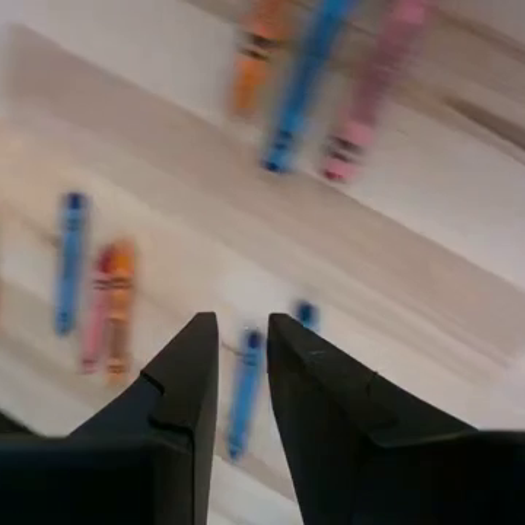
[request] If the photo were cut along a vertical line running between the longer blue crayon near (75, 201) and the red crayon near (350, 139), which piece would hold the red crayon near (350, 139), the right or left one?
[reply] right
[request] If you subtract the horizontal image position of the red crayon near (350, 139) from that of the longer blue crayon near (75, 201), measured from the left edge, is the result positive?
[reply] no
